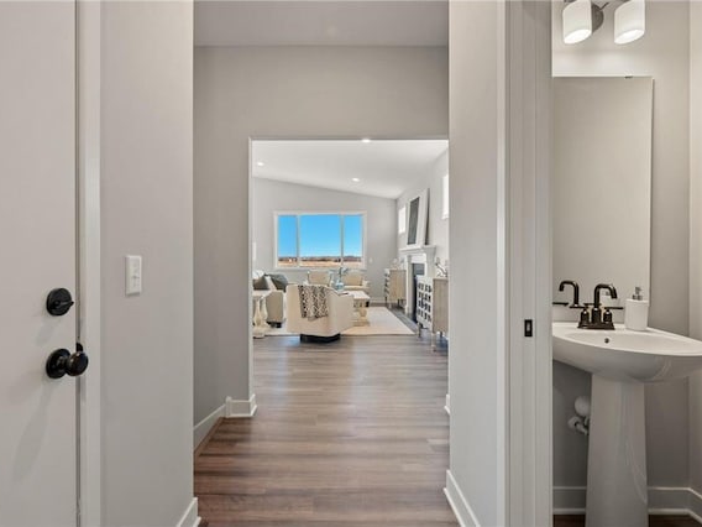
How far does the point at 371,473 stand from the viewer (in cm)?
215

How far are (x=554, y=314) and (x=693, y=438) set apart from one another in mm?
846

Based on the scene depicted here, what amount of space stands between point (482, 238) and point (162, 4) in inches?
58.0

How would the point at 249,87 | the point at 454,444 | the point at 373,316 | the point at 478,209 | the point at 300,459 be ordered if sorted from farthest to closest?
the point at 373,316 > the point at 249,87 > the point at 300,459 > the point at 454,444 > the point at 478,209

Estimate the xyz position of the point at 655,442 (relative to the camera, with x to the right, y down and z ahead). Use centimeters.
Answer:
(144, 85, 192)

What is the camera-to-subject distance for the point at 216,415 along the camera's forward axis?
2.78 meters

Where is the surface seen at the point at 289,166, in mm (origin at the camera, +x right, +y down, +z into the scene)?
(-1301, -2049, 8232)

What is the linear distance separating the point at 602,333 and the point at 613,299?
0.26 metres

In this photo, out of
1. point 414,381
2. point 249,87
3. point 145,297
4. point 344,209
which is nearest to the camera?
point 145,297

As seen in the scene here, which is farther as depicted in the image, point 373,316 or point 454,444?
point 373,316

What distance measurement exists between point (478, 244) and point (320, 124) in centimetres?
175

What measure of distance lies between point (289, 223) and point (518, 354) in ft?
31.8

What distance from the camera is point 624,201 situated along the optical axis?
1.91 meters

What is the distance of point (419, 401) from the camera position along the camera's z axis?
10.6ft

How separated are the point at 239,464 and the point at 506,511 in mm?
1497

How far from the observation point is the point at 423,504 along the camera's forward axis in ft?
6.23

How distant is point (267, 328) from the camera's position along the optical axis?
21.3 ft

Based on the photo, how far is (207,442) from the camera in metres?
2.49

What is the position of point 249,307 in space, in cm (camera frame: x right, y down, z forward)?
(-76, 33, 290)

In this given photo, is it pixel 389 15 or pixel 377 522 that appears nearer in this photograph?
pixel 377 522

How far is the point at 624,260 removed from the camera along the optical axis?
1.91 m

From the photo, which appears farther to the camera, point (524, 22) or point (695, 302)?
point (695, 302)

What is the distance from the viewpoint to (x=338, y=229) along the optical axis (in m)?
10.7
